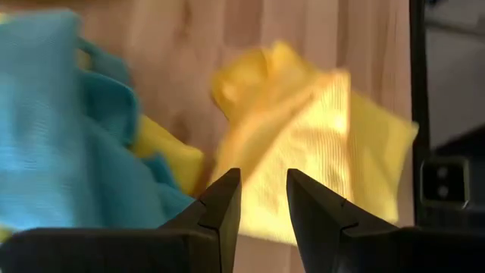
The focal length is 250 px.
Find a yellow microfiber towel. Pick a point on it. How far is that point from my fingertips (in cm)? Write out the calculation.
Where the fingertips would meet: pixel (267, 181), depth ~ 11.0 cm
Yellow microfiber towel: pixel (307, 126), depth ~ 18.8 cm
Forward = object depth - fingertip depth = 18.8 - 11.0 = 7.8 cm
Right of the fingertips ~ 3.8 cm
Down from the fingertips ~ -2.9 cm
Distance = sqrt(forward**2 + right**2 + down**2) = sqrt(7.8**2 + 3.8**2 + (-2.9)**2) = 9.1 cm
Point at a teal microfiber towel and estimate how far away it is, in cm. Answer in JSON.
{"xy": [76, 183], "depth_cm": 13.3}
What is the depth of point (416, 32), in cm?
29.7
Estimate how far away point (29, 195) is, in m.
0.13
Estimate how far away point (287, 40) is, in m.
0.27
